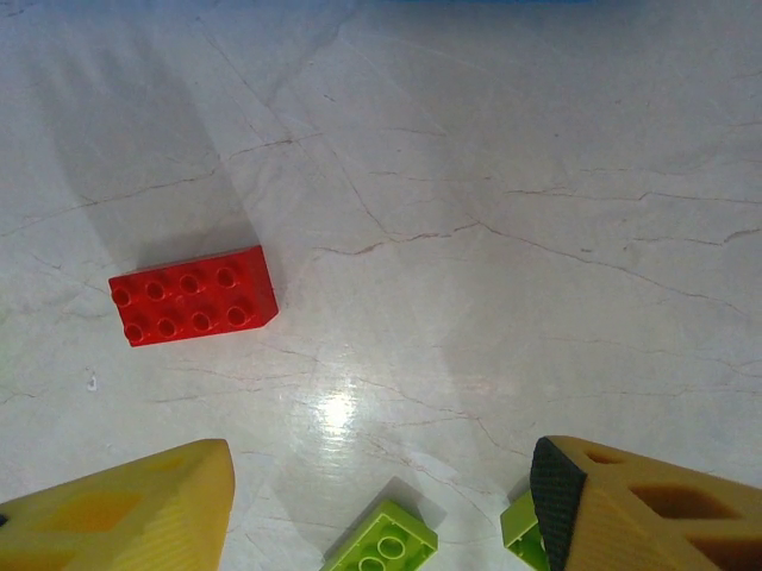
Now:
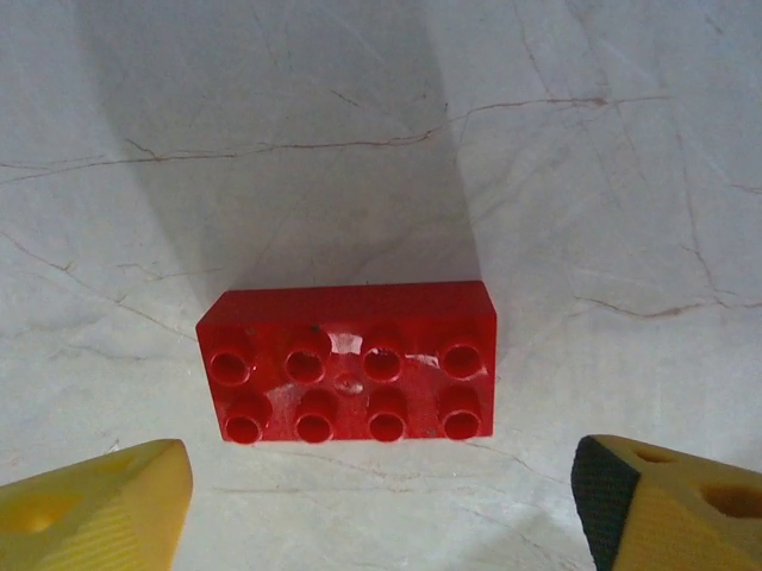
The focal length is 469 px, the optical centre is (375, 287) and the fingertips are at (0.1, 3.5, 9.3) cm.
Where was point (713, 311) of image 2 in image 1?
[391, 245]
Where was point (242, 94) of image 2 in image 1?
[127, 165]
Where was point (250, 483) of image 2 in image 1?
[169, 394]
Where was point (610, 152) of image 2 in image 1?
[302, 165]
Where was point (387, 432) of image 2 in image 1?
[201, 324]
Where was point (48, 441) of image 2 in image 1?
[58, 376]
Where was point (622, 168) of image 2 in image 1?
[311, 172]
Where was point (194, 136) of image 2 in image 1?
[109, 189]
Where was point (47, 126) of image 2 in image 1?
[45, 194]
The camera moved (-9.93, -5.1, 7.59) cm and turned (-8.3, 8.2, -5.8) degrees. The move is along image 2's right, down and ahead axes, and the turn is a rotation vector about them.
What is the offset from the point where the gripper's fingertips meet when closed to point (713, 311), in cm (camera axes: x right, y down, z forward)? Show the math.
In image 1: (391, 245)
Lens distortion: small
Corrected for the turn = (391, 245) rotated by (8.3, -8.2, 5.8) degrees = (331, 173)
Disparity in x = 331 - 713 = -382 px
Pixels from centre = 331 - 375 = -44 px
Depth = (focal length × move right - pixels from centre × move ahead) / disparity = (469 × (-9.93) - (-44) × 7.59) / (-382) = (-4657.17 - (-333.96)) / (-382) = -4323.21 / (-382) = 11.3 cm
Right of the camera ≈ 8.3 cm
Down from the camera ≈ 0.6 cm
Offset = (right, down, depth) - fingertips = (8.3, 0.6, 11.3) - (0.1, 3.5, 9.3) = (8.2, -2.9, 2.0) cm
Is that point where the fingertips would close? no
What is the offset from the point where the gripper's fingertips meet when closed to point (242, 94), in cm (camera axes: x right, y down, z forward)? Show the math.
In image 1: (127, 165)
Lens distortion: small
Corrected for the turn = (127, 165) rotated by (8.3, -8.2, 5.8) degrees = (35, 41)
Disparity in x = 35 - 242 = -207 px
Pixels from centre = 35 - 375 = -340 px
Depth = (focal length × move right - pixels from centre × move ahead) / disparity = (469 × (-9.93) - (-340) × 7.59) / (-207) = (-4657.17 - (-2580.6)) / (-207) = -2076.57 / (-207) = 10.0 cm
Right of the camera = (x - centre x) × depth / focal length = (242 - 375) × 10.0 / 469 = -2.8 cm
Down from the camera = (y - centre y) × depth / focal length = (94 - 287) × 10.0 / 469 = -4.1 cm
Offset = (right, down, depth) - fingertips = (-2.8, -4.1, 10.0) - (0.1, 3.5, 9.3) = (-2.9, -7.6, 0.7) cm
Is that point where the fingertips would close? no
